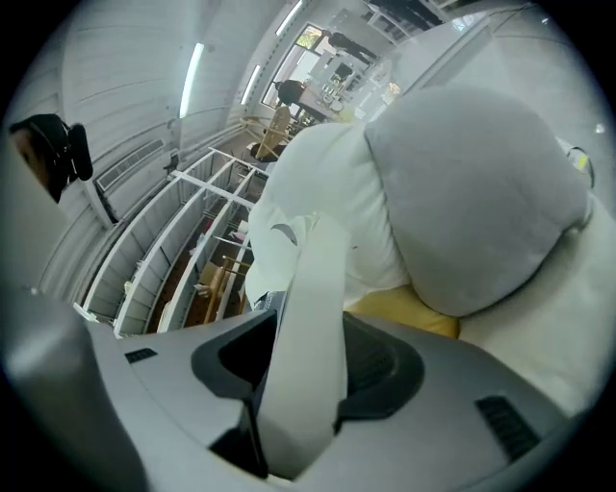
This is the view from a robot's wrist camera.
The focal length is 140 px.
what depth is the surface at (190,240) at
That's 198 centimeters.

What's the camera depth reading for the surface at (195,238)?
Maybe 205 centimeters.

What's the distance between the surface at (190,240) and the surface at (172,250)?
They're about 37 centimeters apart.

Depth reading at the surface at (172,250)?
Close to 164 centimeters.

